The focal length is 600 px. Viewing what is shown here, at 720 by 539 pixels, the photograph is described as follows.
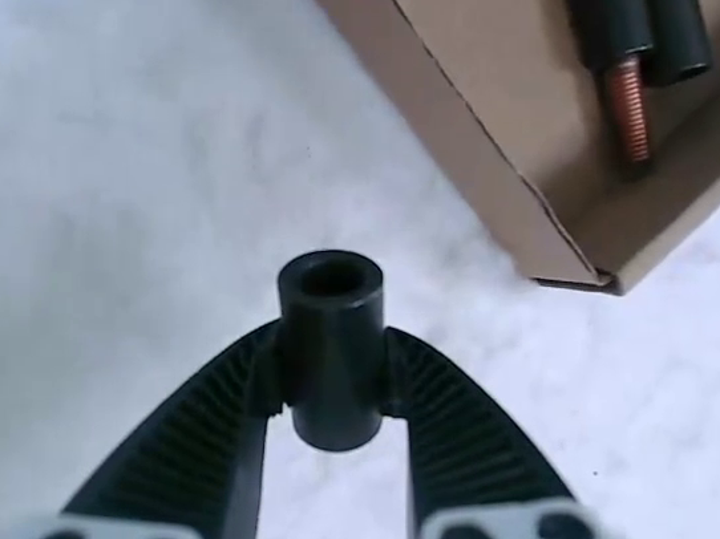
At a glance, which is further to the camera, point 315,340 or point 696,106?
point 696,106

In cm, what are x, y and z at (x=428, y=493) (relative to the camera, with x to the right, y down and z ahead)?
(1.0, 3.3, 8.8)

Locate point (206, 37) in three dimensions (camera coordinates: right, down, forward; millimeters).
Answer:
(-44, -66, 171)

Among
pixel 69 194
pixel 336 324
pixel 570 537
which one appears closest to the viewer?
pixel 570 537

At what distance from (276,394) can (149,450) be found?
32 mm

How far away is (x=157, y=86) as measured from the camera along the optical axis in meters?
0.17

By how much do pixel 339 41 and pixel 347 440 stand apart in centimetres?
11.7

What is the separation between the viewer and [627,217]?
0.579 feet

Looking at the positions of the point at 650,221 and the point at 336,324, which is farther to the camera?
the point at 650,221

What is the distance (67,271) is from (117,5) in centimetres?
7.5

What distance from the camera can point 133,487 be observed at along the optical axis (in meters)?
0.09

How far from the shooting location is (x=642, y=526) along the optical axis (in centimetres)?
19.2

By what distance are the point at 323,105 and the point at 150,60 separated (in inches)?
1.94

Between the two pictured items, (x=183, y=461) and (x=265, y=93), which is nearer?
(x=183, y=461)

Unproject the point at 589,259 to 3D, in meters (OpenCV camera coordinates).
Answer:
(0.064, -0.003, 0.169)

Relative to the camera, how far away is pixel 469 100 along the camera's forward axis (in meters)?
0.19

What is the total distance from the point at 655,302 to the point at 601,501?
0.07 meters

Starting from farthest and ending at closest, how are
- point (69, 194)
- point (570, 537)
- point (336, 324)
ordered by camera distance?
1. point (69, 194)
2. point (336, 324)
3. point (570, 537)

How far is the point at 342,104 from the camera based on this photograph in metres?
0.18

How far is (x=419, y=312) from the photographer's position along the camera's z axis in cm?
18.0

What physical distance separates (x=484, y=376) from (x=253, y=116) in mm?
104

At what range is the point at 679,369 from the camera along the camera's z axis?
0.20m

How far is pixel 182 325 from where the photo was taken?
0.544ft
